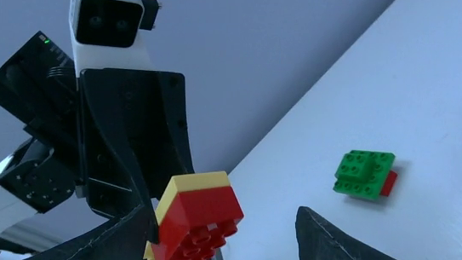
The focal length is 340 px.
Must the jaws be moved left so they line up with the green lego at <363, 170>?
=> no
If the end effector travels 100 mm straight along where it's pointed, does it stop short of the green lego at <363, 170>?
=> yes
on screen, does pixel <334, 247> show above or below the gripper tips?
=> below
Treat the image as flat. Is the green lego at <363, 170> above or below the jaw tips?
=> above
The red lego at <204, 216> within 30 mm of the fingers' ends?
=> yes
